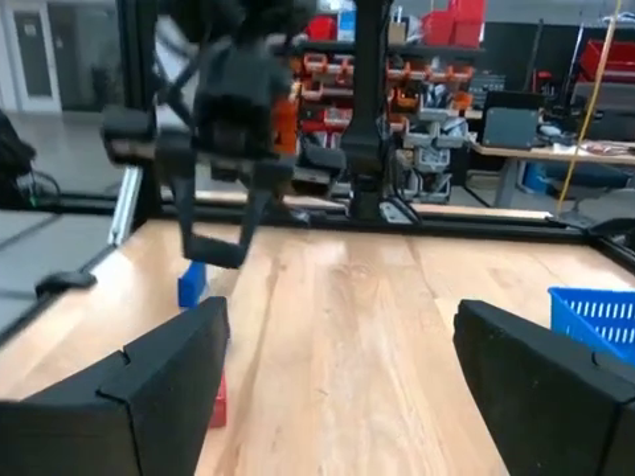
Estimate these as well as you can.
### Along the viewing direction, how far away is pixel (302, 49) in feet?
Approx. 7.5 ft.

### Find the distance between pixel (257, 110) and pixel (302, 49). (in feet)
Approx. 7.2 ft.

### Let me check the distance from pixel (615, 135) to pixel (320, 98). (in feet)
Approx. 6.3 ft.

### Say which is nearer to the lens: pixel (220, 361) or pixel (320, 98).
Pixel (220, 361).

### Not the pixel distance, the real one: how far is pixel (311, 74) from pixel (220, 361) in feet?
Approx. 7.9 ft.

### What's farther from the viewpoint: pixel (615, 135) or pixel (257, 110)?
Pixel (615, 135).

